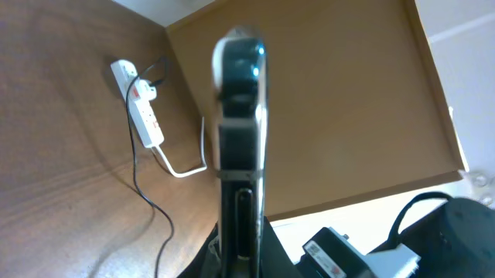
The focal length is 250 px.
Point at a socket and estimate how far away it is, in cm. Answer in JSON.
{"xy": [139, 108], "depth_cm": 56.5}
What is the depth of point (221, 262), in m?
0.062
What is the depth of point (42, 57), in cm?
40.4
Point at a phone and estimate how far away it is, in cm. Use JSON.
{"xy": [240, 132], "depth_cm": 5.4}
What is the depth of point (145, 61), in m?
0.718
